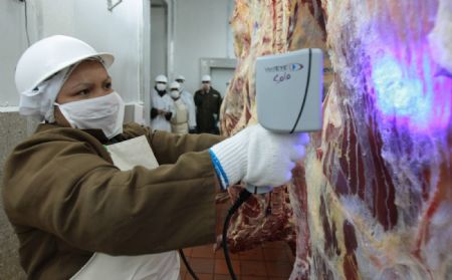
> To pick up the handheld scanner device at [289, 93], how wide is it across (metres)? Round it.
around 0.13 metres
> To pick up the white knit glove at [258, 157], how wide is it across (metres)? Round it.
around 0.12 metres
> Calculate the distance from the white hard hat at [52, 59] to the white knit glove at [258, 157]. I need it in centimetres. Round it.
around 61 centimetres
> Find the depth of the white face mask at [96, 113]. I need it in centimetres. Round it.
around 129 centimetres
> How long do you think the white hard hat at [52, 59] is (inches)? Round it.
around 10 inches
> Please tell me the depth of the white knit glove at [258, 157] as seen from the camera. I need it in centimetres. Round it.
around 101 centimetres
